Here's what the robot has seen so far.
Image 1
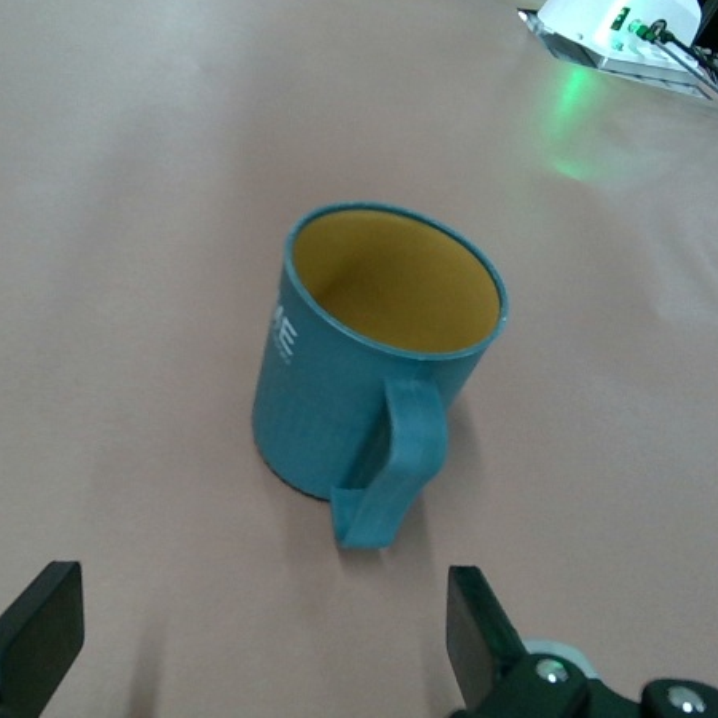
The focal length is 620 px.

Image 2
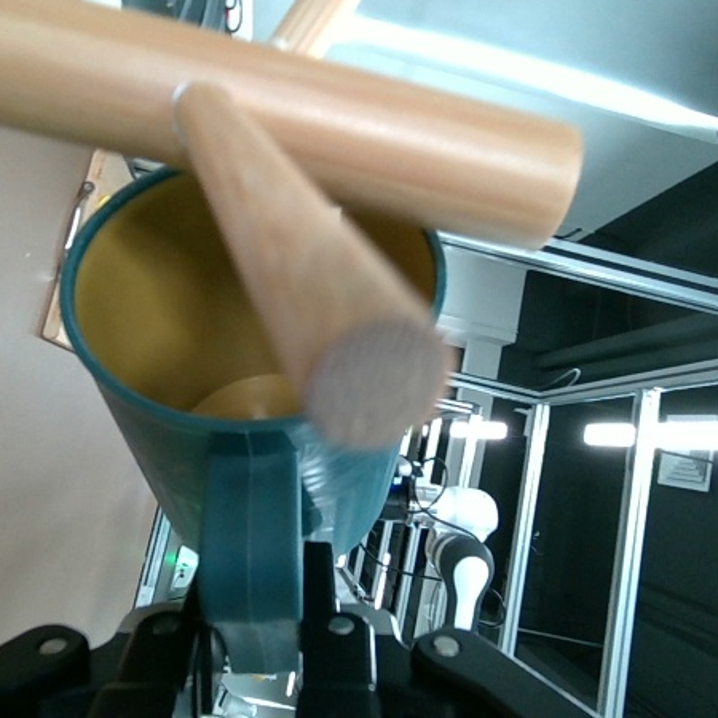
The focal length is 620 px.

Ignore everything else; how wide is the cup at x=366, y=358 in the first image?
I'd say 6.9 cm.
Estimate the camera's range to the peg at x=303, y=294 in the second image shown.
I'd say 7.1 cm.
